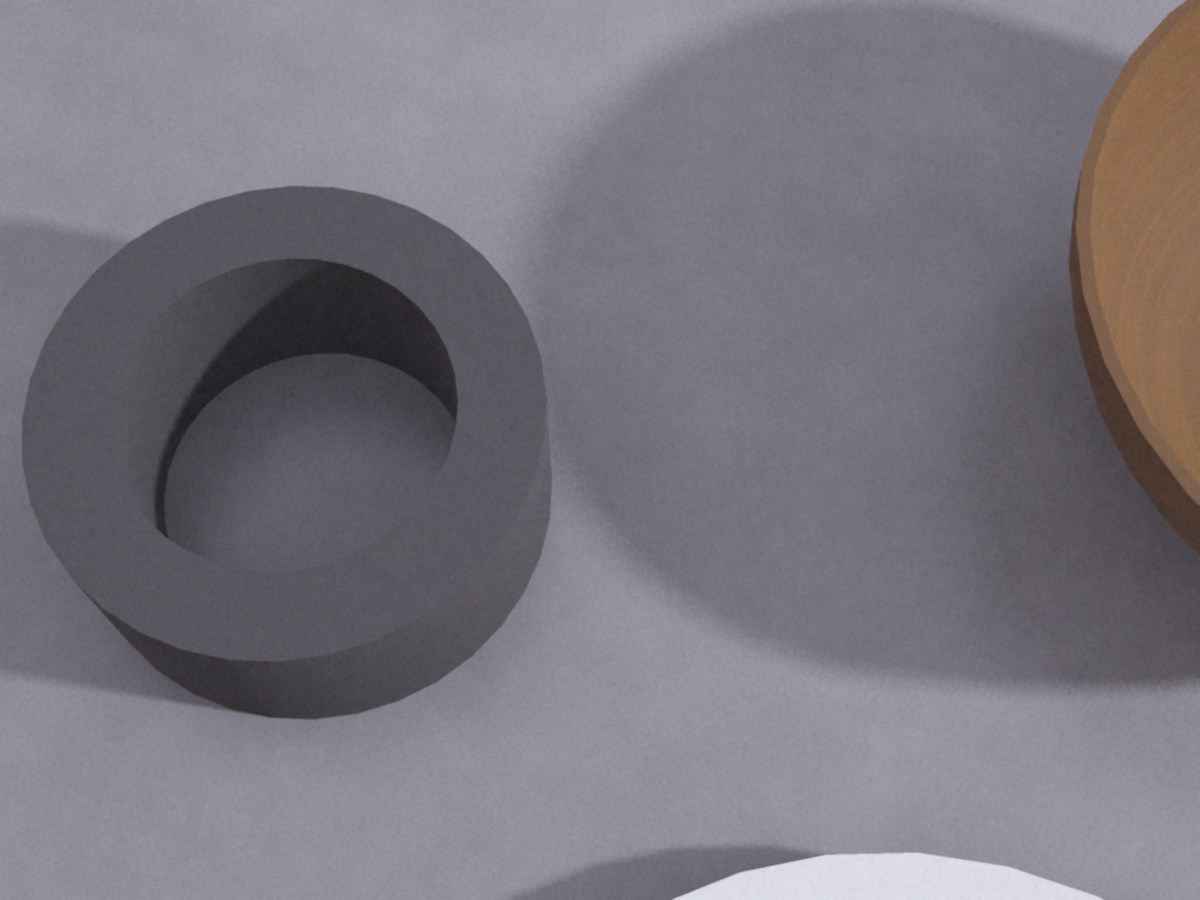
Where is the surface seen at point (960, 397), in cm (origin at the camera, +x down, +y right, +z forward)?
(-1.3, 9.1, 41.7)

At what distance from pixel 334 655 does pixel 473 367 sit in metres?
0.071

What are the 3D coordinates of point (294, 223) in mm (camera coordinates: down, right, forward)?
(-52, -71, 381)

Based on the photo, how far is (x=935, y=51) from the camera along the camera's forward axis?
1.506ft

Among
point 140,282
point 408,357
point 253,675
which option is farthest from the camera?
point 408,357

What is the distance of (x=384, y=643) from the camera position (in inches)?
13.61

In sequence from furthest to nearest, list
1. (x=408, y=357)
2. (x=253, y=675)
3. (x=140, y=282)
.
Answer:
(x=408, y=357) > (x=140, y=282) > (x=253, y=675)

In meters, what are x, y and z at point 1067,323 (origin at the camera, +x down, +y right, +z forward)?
(-0.033, 0.121, 0.425)

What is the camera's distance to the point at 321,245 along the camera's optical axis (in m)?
0.379

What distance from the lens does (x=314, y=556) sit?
0.399 meters

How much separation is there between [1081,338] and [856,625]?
86 millimetres

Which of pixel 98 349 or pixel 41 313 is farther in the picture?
pixel 41 313

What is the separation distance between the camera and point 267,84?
454 mm

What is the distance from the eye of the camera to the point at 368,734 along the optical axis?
1.253ft

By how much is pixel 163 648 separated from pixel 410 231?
0.109 metres

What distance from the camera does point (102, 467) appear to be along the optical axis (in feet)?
1.169

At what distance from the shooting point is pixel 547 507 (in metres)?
0.393

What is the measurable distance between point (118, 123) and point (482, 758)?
0.203 metres

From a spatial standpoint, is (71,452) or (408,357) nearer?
(71,452)

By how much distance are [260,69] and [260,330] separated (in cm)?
9.3

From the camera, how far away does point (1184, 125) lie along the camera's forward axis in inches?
16.02

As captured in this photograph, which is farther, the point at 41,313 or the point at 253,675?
the point at 41,313

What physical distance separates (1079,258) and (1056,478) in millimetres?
74
